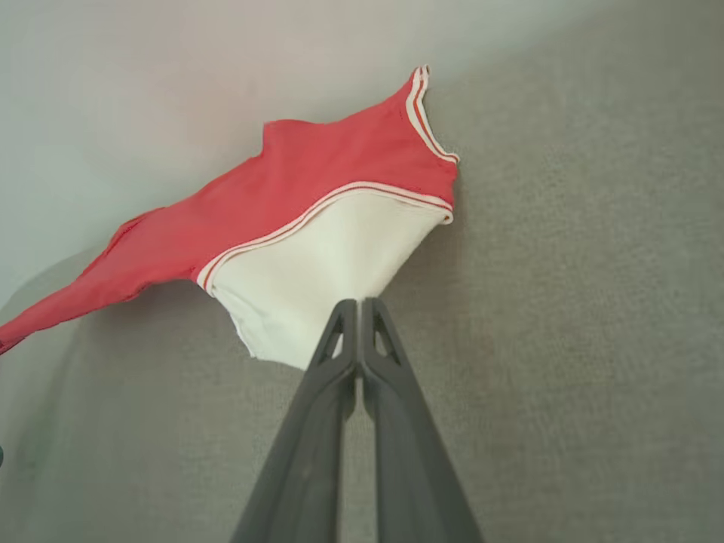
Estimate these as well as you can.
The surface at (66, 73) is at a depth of 18 inches.
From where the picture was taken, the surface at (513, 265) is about 9 inches away.
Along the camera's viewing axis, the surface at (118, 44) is 17 inches out.
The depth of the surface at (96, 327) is 15 inches.
